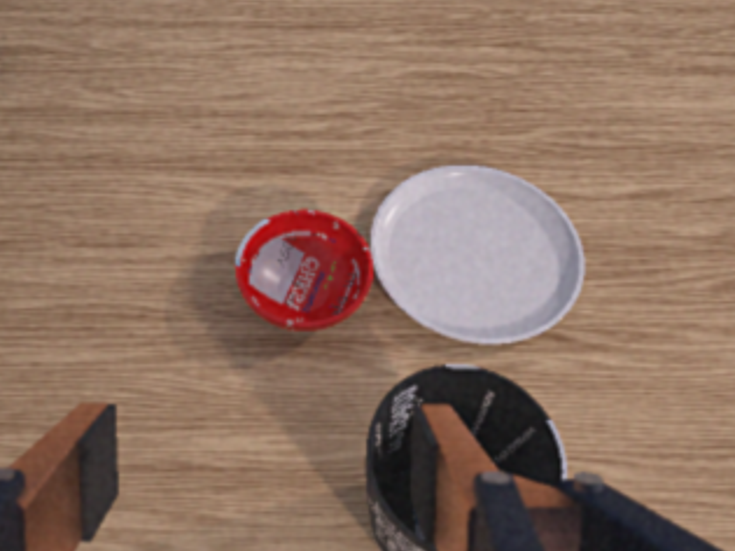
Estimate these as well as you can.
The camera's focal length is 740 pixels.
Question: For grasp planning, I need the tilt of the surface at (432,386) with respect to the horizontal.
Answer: 85°.

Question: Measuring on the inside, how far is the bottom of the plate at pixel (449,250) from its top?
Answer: 9 millimeters.

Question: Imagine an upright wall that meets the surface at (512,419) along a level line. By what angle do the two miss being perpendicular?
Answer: 85°.

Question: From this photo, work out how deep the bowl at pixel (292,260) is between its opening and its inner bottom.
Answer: 27 millimeters.

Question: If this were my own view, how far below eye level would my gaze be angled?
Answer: 58°.

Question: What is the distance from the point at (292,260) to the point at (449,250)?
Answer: 100 millimeters.

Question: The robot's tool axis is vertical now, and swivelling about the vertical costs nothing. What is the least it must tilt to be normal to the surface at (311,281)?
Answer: 1°.

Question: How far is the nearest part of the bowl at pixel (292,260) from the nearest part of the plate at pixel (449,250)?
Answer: 9 millimeters.

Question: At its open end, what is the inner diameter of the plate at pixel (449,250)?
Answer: 128 millimeters.

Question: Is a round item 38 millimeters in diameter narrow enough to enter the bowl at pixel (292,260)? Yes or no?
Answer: Yes.

